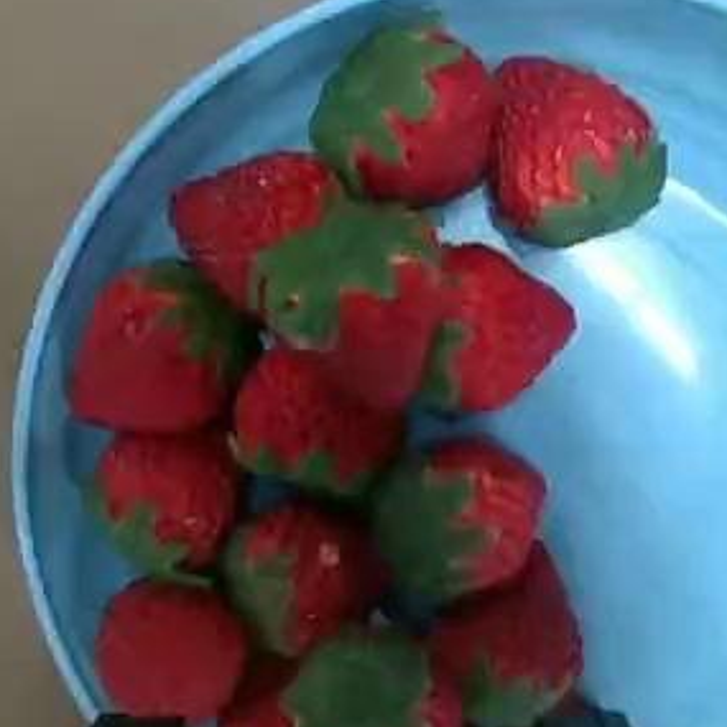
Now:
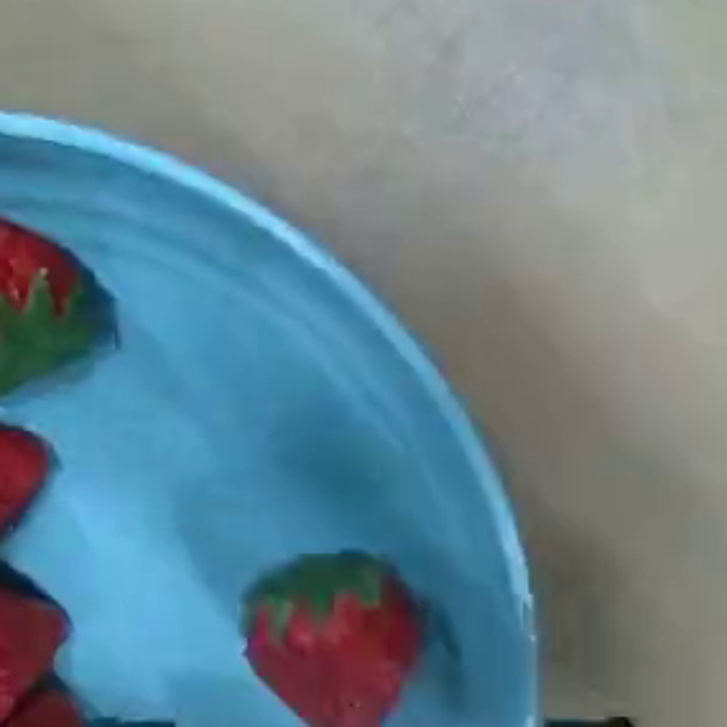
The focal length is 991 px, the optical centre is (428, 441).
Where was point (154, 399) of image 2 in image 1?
[668, 275]
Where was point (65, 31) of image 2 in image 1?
out of view
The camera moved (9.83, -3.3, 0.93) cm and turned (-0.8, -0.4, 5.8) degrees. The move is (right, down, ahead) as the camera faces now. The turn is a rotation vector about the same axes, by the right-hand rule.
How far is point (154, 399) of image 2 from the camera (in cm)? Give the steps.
Match in image 1: (668, 275)
Lens distortion: small
With the camera's turn undone = (668, 275) rotated by (0.8, 0.4, -5.8) degrees = (657, 237)
Parallax in x = 657 − 154 = 503 px
Pixels from centre = 657 − 428 = 229 px
Depth = (focal length × move right − pixels from centre × move ahead) / parallax = (991 × 9.83 − 229 × 0.93) / 503 = (9741.53 − 212.97) / 503 = 9528.56 / 503 = 18.9 cm
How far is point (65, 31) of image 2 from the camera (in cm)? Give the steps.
Match in image 1: out of view, so can't triangulate
Estimated depth ≈ 17.7 cm
